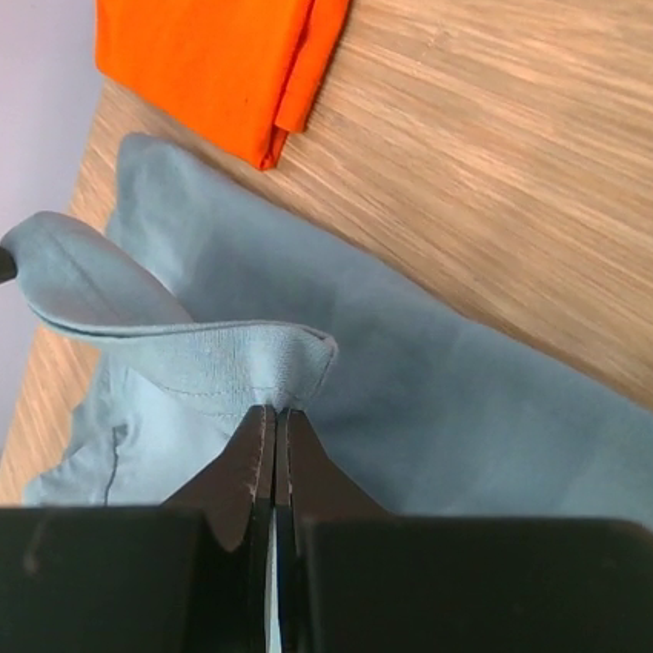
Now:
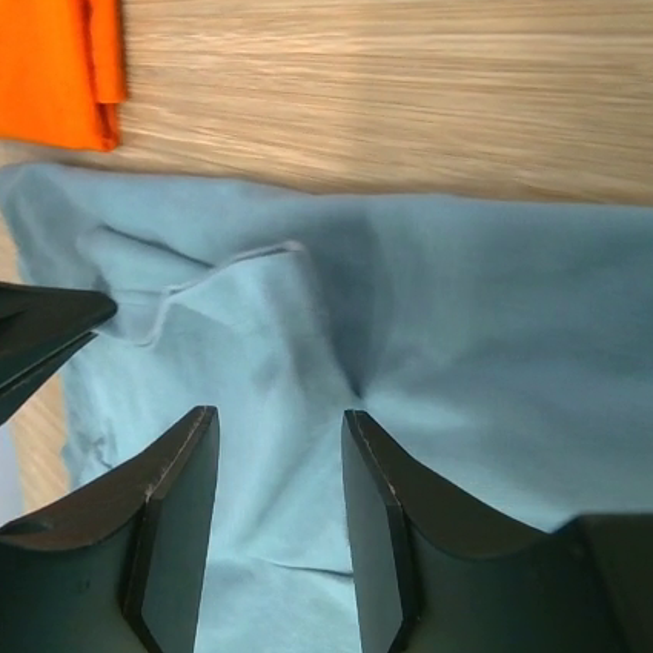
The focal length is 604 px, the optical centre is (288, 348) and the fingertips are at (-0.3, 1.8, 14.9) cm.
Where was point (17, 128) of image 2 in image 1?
[173, 104]
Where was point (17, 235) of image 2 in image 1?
[122, 199]
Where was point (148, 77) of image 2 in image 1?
[335, 124]
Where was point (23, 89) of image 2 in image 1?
[200, 75]
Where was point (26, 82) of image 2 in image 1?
[207, 70]
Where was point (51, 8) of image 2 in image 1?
[268, 20]
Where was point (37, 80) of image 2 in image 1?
[219, 74]
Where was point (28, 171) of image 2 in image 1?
[161, 149]
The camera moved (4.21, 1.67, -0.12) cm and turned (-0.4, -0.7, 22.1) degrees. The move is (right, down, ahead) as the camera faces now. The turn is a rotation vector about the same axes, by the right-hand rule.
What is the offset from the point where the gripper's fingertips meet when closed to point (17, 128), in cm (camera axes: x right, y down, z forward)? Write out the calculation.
In image 1: (173, 104)
Lens distortion: small
With the camera's turn undone = (173, 104) rotated by (0.4, 0.7, -22.1) degrees = (96, 160)
Shift in x = 96 - 17 = 79 px
Pixels from centre = 96 - 288 = -192 px
Depth = (focal length · move right - pixels from centre · move ahead) / shift = (604 · 4.21 - (-192) · (-0.12)) / 79 = (2542.84 - 23.04) / 79 = 2519.8 / 79 = 31.9 cm
Right of the camera = (x - centre x) · depth / focal length = (17 - 288) · 31.9 / 604 = -14.3 cm
Down from the camera = (y - centre y) · depth / focal length = (128 - 348) · 31.9 / 604 = -11.6 cm
Offset = (right, down, depth) - fingertips = (-14.3, -11.6, 31.9) - (-0.3, 1.8, 14.9) = (-14.0, -13.4, 17.0) cm
Between the fingers? no
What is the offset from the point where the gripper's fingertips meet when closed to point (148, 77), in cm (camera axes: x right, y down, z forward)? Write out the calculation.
In image 1: (335, 124)
Lens distortion: small
With the camera's turn undone = (335, 124) rotated by (0.4, 0.7, -22.1) degrees = (254, 117)
Shift in x = 254 - 148 = 106 px
Pixels from centre = 254 - 288 = -34 px
Depth = (focal length · move right - pixels from centre · move ahead) / shift = (604 · 4.21 - (-34) · (-0.12)) / 106 = (2542.84 - 4.08) / 106 = 2538.76 / 106 = 24.0 cm
Right of the camera = (x - centre x) · depth / focal length = (148 - 288) · 24.0 / 604 = -5.6 cm
Down from the camera = (y - centre y) · depth / focal length = (77 - 348) · 24.0 / 604 = -10.8 cm
Offset = (right, down, depth) - fingertips = (-5.6, -10.8, 24.0) - (-0.3, 1.8, 14.9) = (-5.3, -12.6, 9.1) cm
Between the fingers? no
